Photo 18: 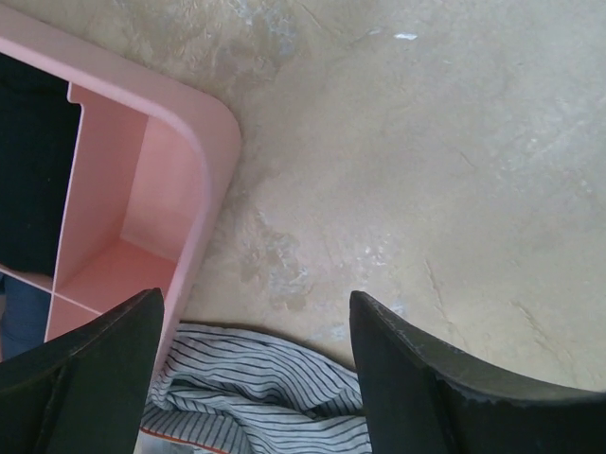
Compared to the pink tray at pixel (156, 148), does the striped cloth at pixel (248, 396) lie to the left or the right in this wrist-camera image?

Right

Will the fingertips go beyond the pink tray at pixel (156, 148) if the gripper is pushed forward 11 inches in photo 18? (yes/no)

Yes

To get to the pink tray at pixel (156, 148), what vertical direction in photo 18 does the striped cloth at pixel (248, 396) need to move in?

Up

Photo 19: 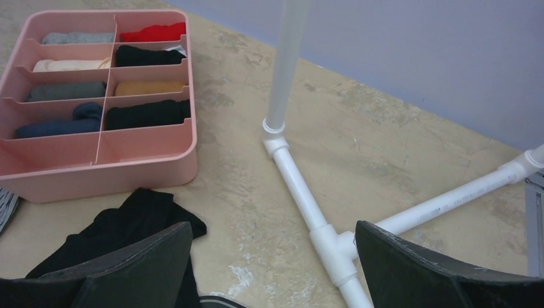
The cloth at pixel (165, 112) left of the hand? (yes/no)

Yes

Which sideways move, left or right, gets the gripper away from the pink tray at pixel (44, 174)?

Right

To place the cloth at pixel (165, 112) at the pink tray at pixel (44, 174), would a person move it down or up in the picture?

Down

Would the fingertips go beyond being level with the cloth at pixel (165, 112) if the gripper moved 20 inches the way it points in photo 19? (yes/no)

Yes

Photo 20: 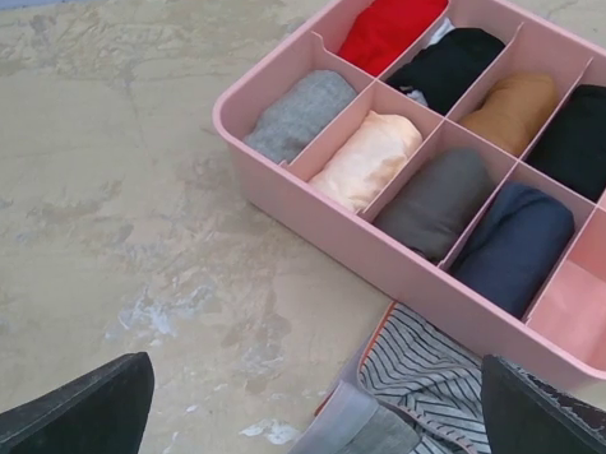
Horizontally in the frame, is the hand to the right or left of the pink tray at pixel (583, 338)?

Left

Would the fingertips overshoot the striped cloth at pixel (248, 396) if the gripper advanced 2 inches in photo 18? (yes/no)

Yes

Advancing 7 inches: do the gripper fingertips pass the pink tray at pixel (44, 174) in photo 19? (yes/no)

Yes

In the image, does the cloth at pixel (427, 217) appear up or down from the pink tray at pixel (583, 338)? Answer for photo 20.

Up

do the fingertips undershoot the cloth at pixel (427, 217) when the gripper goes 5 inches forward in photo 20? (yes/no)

Yes

